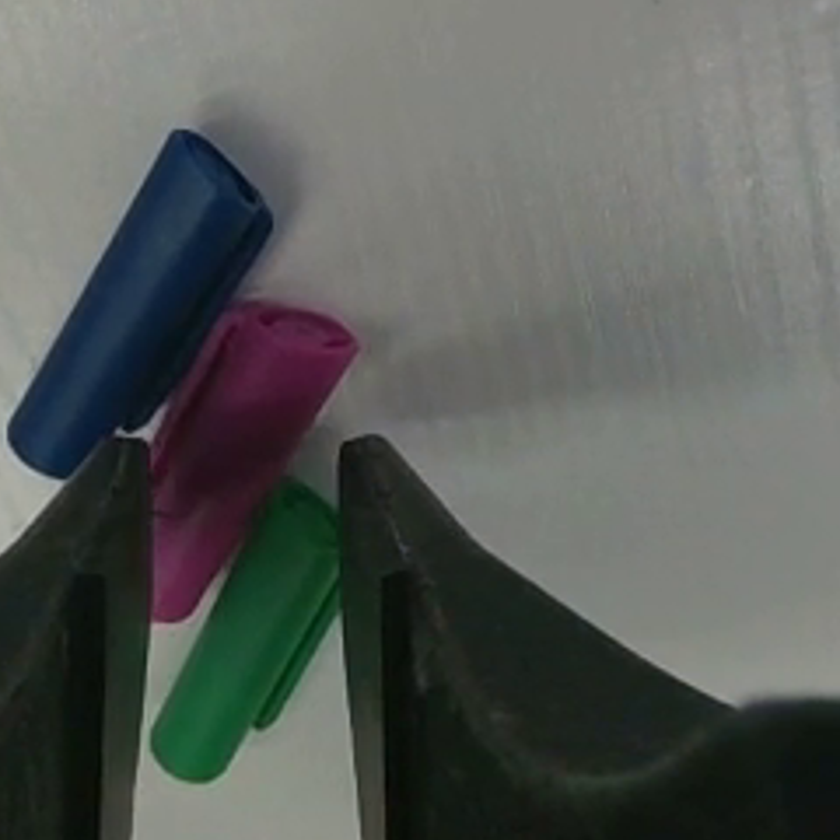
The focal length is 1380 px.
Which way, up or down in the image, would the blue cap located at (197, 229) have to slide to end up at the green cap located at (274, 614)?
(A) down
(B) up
A
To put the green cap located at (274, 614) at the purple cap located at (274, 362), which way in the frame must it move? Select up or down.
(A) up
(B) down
A
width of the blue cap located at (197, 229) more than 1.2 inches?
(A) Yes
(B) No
B
